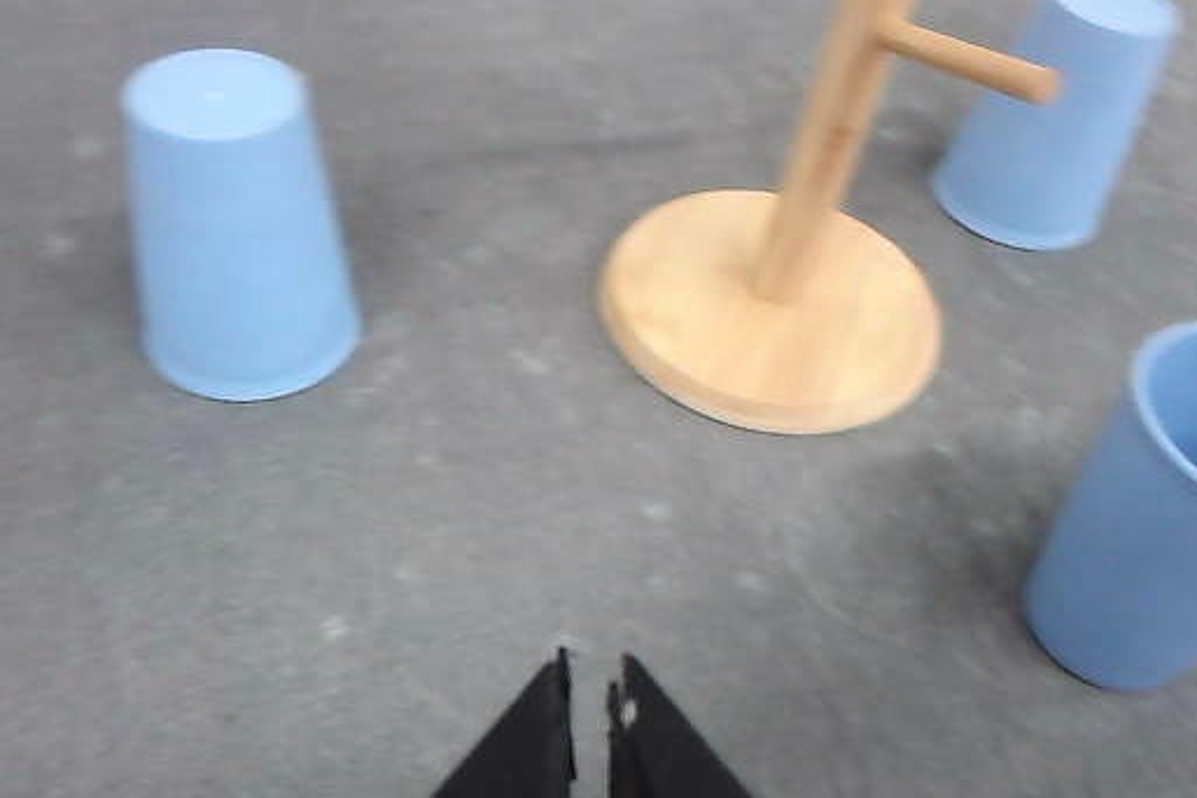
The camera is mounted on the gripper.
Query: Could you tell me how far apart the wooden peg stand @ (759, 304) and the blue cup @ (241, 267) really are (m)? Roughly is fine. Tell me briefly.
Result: Close to 0.22 metres.
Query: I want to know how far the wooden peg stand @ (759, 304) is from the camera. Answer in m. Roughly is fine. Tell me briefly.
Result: About 0.46 metres.
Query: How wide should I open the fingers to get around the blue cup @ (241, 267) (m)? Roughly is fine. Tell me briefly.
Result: roughly 0.07 metres
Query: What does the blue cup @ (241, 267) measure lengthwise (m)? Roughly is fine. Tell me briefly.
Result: 0.13 metres end to end.
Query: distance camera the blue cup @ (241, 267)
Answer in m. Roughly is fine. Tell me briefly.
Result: Estimated at 0.38 metres.
